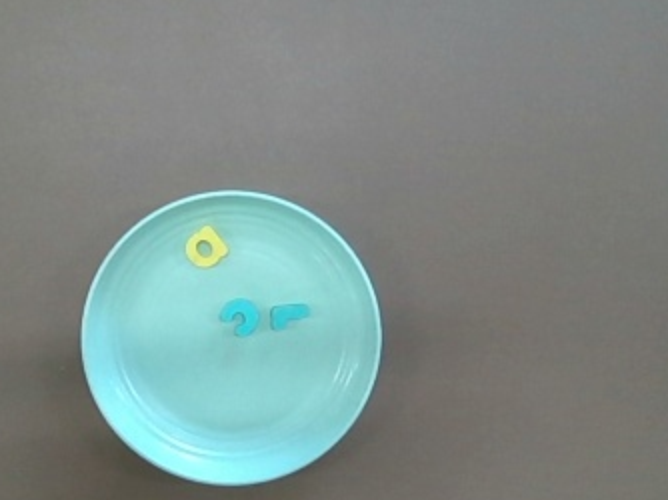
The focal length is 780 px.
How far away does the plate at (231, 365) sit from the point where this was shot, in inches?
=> around 21.0 inches
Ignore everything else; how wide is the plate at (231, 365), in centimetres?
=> around 19.6 centimetres
